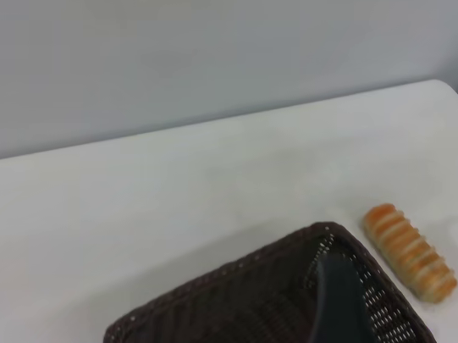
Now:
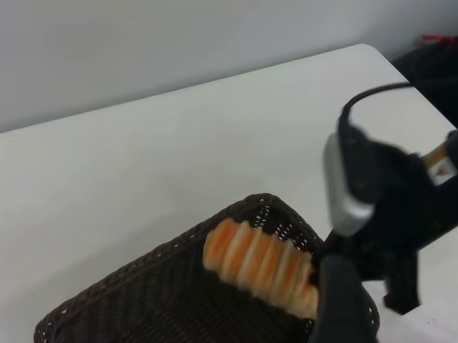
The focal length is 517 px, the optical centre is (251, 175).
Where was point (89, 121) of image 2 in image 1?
[164, 138]
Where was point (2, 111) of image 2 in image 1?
[87, 123]
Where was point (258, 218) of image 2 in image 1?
[322, 245]
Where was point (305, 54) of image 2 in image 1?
[376, 87]
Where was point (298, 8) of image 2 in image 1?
[373, 42]
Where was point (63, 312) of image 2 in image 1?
[132, 319]
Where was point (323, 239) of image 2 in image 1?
[385, 274]
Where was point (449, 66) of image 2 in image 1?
out of view
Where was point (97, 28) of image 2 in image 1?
[182, 52]
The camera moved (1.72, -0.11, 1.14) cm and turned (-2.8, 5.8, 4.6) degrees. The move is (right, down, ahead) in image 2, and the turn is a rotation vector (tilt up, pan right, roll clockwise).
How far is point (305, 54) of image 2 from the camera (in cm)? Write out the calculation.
Same point in image 1: (376, 87)
Lens distortion: small
Without the rotation = (376, 87) rotated by (2.8, -5.8, -4.6) degrees = (314, 55)
Parallax in x = 314 - 305 = 9 px, too small to triangulate
Depth ≈ 97.1 cm
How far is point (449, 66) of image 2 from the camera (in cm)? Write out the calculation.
Same point in image 1: out of view, so can't triangulate
Depth ≈ 124.4 cm
